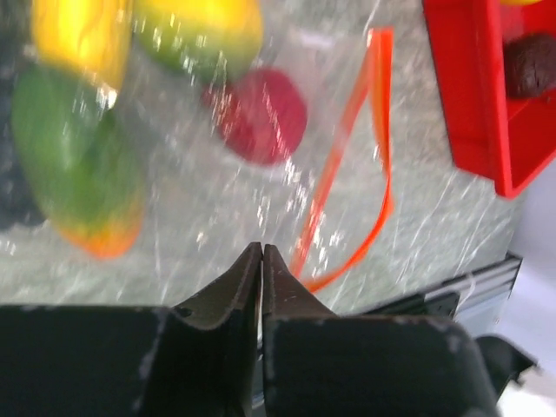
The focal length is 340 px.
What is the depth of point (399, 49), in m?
0.328
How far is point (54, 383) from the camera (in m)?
0.029
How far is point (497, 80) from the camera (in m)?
0.294
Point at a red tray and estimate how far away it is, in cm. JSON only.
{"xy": [502, 138], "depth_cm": 32.9}
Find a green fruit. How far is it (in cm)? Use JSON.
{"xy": [80, 164], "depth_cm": 17.3}
